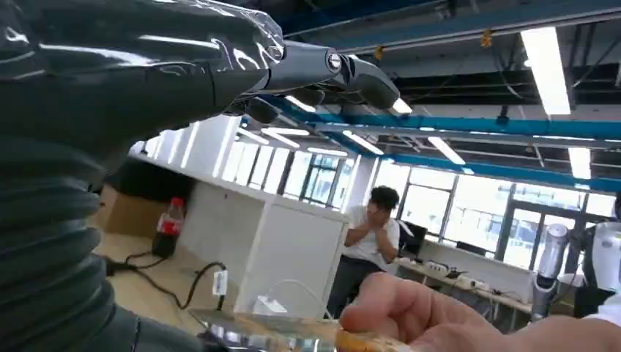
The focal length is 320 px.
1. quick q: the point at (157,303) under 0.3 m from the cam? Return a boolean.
false
